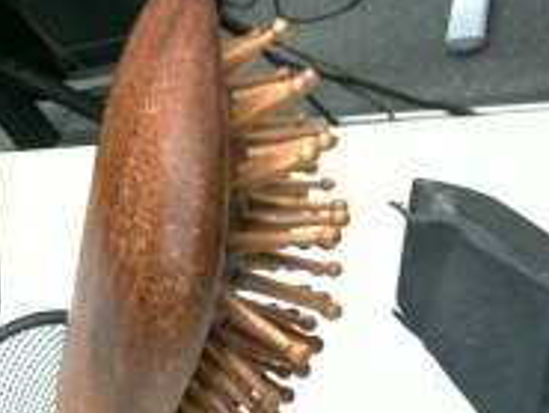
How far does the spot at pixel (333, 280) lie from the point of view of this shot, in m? about 0.31 meters
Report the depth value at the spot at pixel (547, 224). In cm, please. about 32 centimeters
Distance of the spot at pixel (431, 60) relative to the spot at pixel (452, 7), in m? about 0.13 meters
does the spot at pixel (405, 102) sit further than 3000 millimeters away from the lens no
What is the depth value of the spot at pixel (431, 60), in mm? about 1346 millimeters
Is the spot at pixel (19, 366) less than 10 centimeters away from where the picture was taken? no
